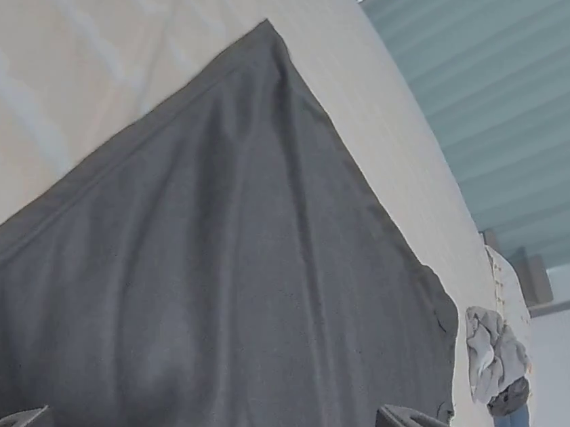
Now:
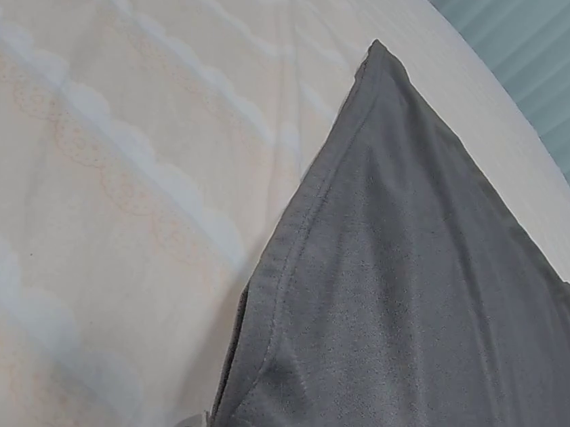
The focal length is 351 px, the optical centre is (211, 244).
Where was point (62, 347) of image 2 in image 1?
out of view
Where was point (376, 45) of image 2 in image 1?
[264, 23]
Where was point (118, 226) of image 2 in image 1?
out of view
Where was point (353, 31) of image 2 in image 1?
[249, 8]
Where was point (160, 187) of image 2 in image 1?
[6, 96]
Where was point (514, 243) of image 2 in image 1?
[368, 218]
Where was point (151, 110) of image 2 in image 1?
[16, 37]
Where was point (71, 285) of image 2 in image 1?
out of view
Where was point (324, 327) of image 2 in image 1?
[125, 227]
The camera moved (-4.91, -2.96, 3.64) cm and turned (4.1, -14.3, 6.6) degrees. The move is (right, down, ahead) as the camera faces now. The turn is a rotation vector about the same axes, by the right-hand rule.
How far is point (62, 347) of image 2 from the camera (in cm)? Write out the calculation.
Same point in image 1: out of view, so can't triangulate
Depth ≈ 10.9 cm
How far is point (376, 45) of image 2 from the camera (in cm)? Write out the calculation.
Same point in image 1: (264, 23)
Lens distortion: too large to triangulate
Depth ≈ 32.1 cm
